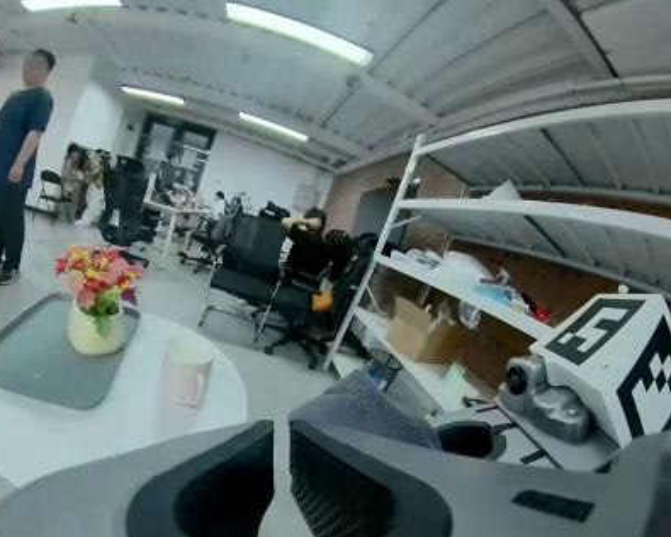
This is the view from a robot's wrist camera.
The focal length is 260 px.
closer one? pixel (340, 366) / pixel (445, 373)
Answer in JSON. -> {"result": "pixel (445, 373)"}
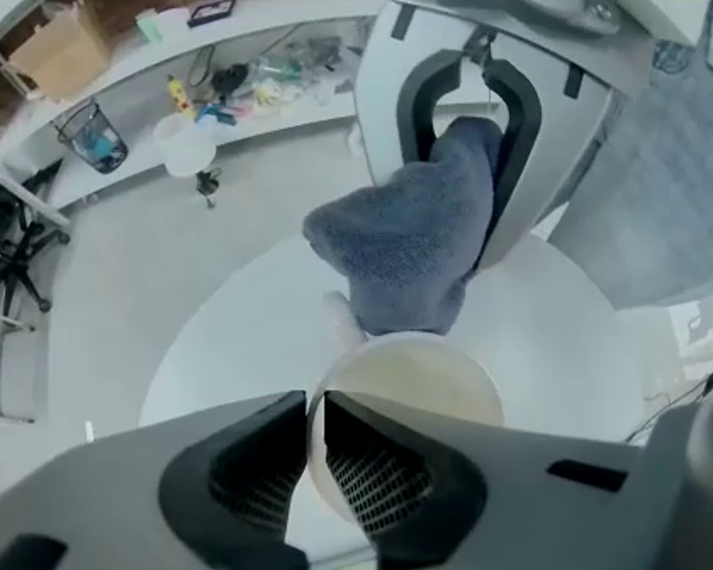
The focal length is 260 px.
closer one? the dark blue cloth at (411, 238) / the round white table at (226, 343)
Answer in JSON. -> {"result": "dark blue cloth"}
